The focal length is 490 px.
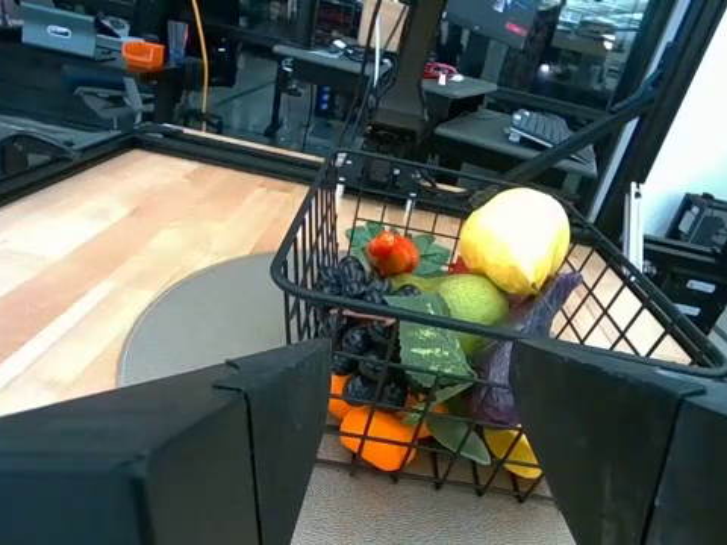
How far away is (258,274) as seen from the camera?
0.500 m

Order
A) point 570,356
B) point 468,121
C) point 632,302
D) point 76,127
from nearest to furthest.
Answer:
point 570,356, point 632,302, point 468,121, point 76,127

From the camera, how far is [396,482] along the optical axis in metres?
0.306

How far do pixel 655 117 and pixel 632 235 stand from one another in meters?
0.176

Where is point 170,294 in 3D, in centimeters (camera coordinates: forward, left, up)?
(44.3, 17.2, -2.0)

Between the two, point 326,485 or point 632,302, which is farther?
point 632,302

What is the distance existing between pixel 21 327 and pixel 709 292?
903 mm

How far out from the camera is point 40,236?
19.30 inches

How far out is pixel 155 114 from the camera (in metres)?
2.495

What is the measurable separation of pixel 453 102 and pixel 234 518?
118.3 cm

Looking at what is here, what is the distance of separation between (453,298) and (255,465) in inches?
10.30

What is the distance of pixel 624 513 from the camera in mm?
72

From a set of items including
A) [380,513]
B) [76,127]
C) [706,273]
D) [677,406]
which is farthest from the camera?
[76,127]

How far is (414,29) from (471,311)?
0.428 m

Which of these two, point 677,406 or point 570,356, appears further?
point 570,356

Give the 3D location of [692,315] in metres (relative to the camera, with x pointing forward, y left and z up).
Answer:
(0.783, -0.543, -0.071)

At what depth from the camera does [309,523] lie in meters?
0.270

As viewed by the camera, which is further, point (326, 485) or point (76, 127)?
point (76, 127)

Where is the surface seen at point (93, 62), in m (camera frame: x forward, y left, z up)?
(2.196, 1.193, 0.926)

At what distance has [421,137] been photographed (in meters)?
0.693

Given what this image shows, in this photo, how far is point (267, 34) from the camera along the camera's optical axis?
2887 millimetres

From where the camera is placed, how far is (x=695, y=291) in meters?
0.763

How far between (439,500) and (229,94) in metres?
3.196
